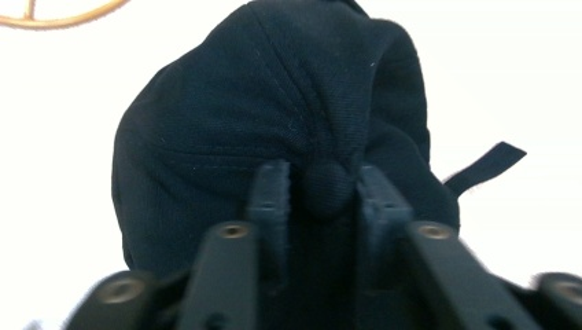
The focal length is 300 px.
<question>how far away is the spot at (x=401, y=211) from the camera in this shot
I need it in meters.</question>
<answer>Depth: 0.075 m.</answer>
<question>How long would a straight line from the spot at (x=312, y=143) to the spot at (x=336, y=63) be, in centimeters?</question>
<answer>They're about 2.9 cm apart.</answer>
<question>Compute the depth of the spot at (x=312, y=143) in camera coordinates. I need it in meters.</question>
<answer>About 0.099 m from the camera.</answer>
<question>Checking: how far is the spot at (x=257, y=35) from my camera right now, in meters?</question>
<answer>0.106 m or so.</answer>
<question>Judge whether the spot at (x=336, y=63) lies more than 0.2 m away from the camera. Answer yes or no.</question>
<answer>no</answer>
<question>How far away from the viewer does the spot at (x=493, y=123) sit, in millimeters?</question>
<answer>Approximately 205 mm.</answer>
